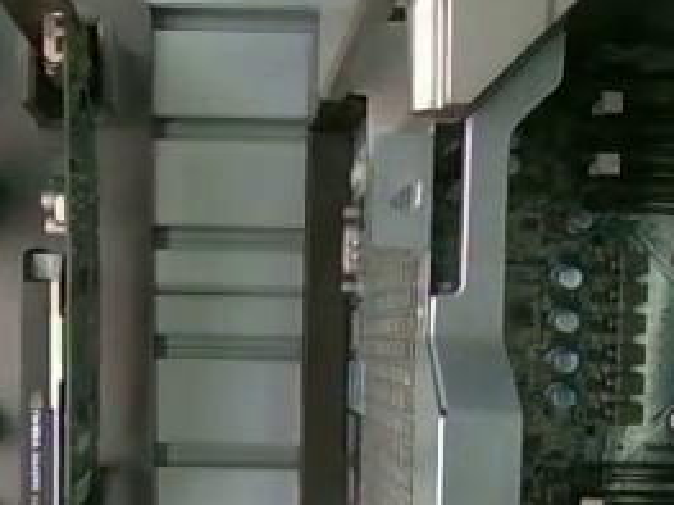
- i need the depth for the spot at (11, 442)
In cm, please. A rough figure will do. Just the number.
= 34
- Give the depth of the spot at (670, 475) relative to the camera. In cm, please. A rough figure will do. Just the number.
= 36
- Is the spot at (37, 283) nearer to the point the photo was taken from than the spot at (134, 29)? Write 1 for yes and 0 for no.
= 1
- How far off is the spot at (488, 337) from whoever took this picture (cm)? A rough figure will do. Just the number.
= 22
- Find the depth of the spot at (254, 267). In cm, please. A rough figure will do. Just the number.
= 37
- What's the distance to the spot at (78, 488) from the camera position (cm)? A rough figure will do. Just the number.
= 29
